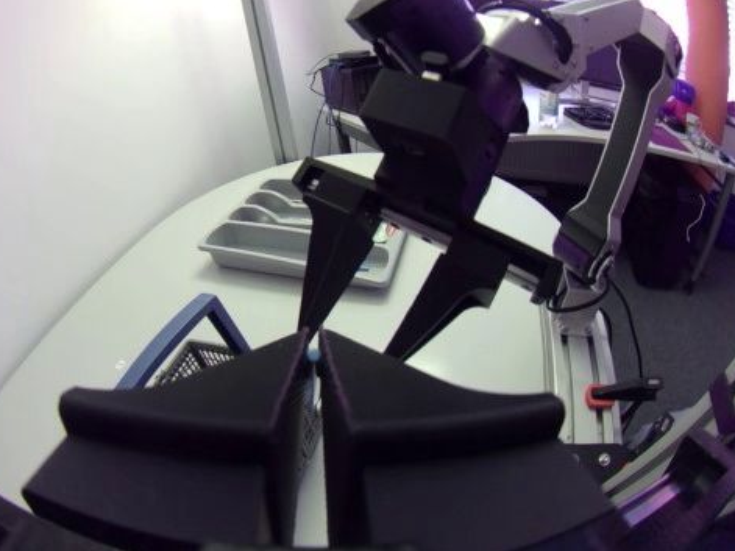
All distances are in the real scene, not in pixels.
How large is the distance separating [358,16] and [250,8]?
2.803ft

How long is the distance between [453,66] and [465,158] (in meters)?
0.076

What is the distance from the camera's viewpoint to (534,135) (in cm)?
108.4

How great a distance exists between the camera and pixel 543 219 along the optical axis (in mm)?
676

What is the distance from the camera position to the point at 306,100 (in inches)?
57.38

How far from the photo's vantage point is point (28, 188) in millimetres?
436

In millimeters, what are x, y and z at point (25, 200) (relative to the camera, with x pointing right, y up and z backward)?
(-657, 134, -435)

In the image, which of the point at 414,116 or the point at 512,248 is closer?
the point at 414,116

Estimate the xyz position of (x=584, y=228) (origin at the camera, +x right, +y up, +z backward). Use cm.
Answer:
(26.1, 4.9, -36.2)

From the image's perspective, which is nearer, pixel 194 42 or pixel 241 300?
pixel 241 300

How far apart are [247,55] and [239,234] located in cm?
85.1

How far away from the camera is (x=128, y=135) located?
2.200 feet

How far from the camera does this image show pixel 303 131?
1.433 m

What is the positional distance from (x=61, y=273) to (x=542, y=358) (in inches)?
35.39

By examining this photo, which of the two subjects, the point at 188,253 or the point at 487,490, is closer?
the point at 487,490

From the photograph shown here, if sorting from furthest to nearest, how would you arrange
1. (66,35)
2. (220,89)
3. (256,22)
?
(220,89) → (256,22) → (66,35)

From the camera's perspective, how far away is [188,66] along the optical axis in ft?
2.636

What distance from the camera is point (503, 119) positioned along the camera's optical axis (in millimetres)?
183

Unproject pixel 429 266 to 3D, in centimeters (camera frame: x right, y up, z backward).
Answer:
(10.7, 1.5, -59.8)

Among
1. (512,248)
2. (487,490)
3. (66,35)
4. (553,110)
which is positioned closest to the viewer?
(487,490)

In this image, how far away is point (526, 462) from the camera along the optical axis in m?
0.041

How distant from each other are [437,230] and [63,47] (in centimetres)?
83.4

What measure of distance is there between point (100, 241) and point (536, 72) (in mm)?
862
